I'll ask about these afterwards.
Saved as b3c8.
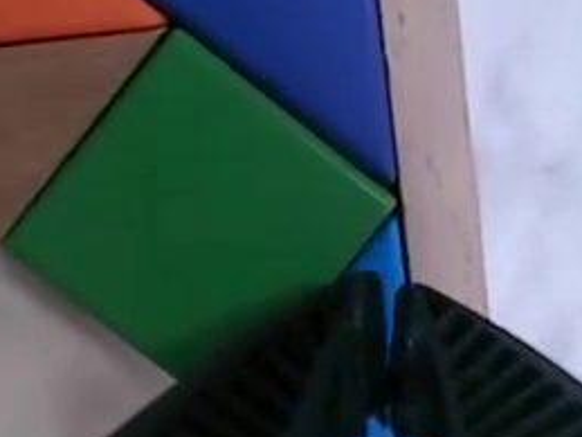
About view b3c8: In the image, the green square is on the left.
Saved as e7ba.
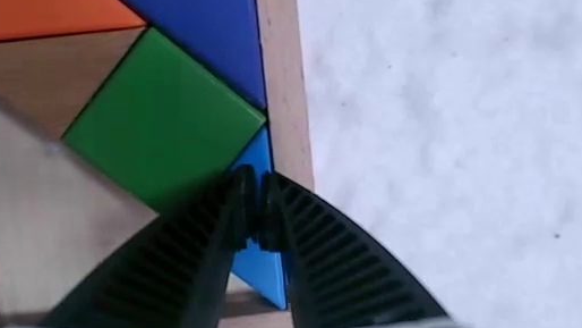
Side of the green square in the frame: left.
